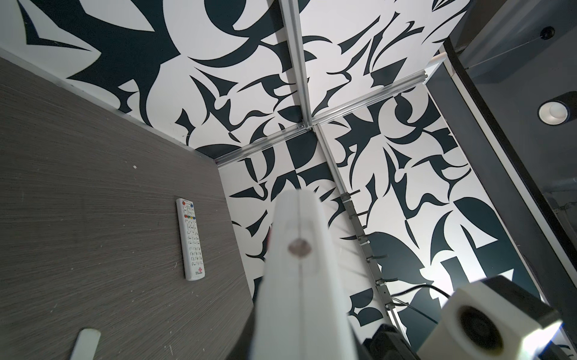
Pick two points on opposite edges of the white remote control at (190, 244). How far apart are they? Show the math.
Actual span ≈ 18.1 cm
Edge pixels: (184, 199), (196, 279)
Apparent span = √((196 - 184)² + (279 - 199)²) = 81 px
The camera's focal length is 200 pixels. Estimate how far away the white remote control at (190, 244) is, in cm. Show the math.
Depth = focal length · actual span / apparent span = 200 · 18.1 / 81 = 44.7 cm
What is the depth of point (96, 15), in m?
0.30
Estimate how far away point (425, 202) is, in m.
0.77
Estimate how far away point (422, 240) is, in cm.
74.7
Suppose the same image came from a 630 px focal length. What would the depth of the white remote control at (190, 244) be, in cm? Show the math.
Depth = focal length · actual span / apparent span = 630 · 18.1 / 81 = 140.8 cm
